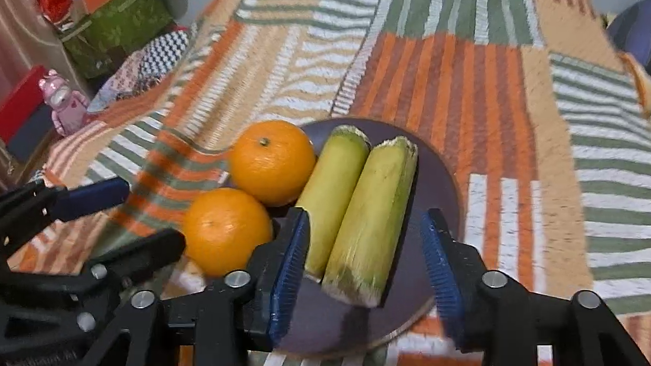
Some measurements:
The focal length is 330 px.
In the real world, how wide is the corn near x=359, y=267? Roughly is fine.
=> 4 cm
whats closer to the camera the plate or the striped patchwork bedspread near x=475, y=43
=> the plate
